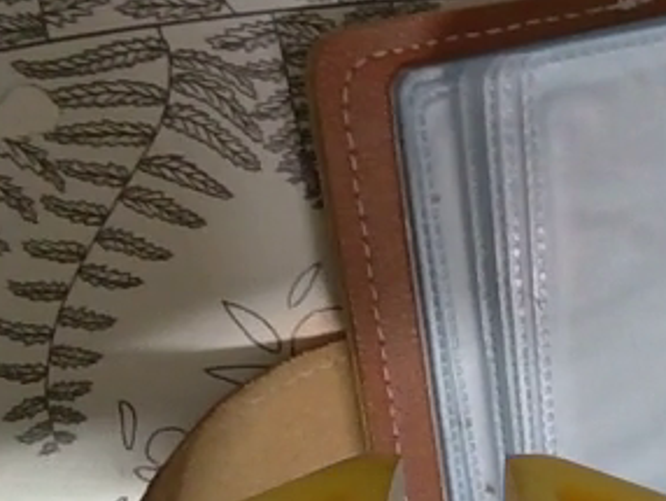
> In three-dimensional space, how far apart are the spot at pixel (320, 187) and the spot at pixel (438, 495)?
1.9 in.
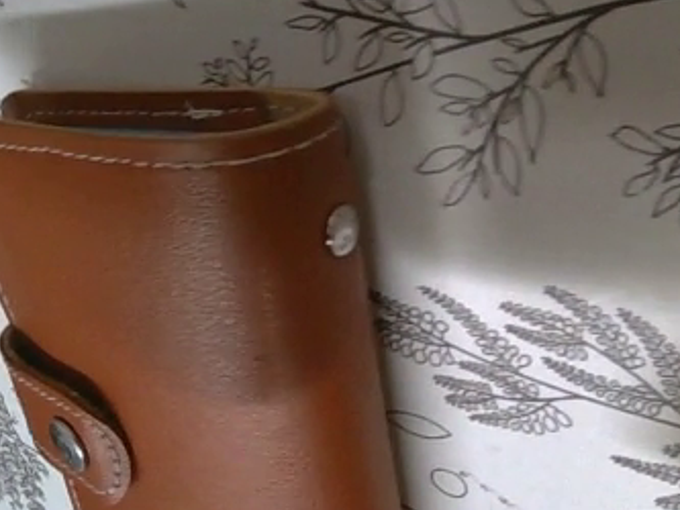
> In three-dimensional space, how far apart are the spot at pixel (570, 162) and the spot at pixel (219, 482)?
2.7 in.
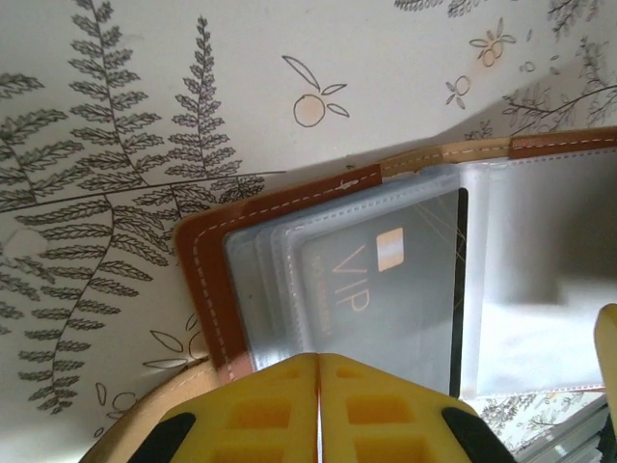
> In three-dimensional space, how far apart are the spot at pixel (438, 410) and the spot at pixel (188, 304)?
2.5 in.
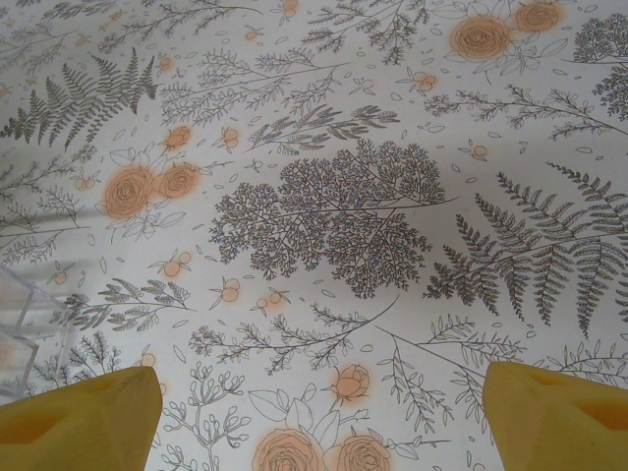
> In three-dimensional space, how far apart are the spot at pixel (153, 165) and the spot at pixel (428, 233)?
8.3 in.
